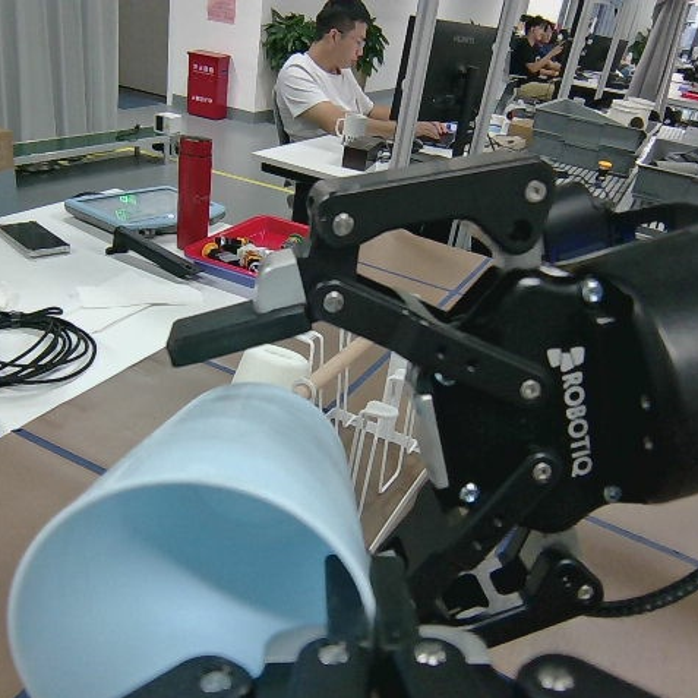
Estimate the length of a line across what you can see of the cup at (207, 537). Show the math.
True size ≈ 7.6 cm
Endpoints: (13, 583), (354, 504)
Size in pixels = √((354 − 13)² + (583 − 504)²) = 350 px
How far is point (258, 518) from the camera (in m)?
0.199
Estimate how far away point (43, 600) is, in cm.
15.0
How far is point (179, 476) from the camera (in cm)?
13.5
